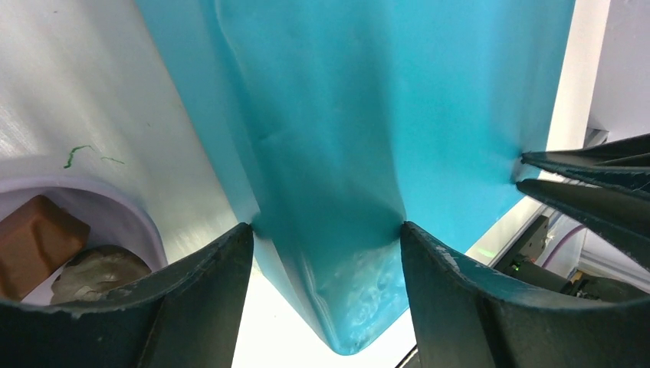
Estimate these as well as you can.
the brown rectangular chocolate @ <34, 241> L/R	left
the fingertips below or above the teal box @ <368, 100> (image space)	below
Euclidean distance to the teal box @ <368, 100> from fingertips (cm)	6.1
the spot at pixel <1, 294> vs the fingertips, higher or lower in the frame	lower
